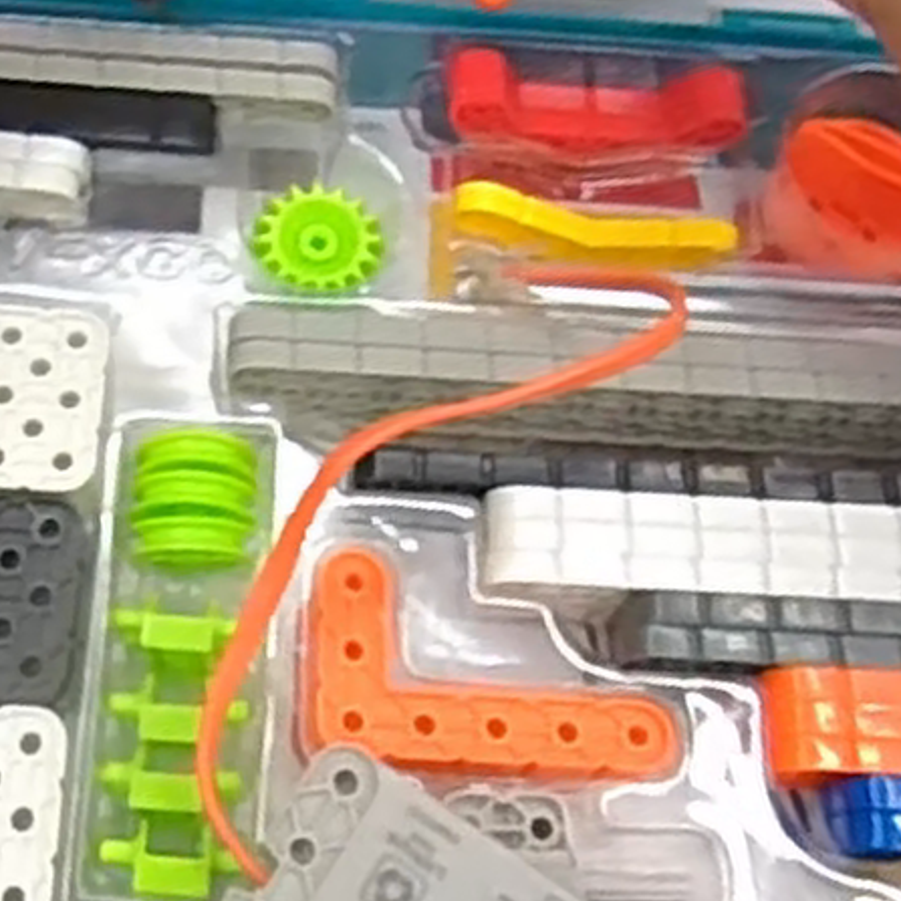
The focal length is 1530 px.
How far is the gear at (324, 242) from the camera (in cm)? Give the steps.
Opposite edges: (246, 242), (385, 242)
Real size ≈ 2.9 cm
Size in the image = 385 - 246 = 139 px
Depth = focal length × real size / size in the image = 1530 × 2.9 / 139 = 31.9 cm
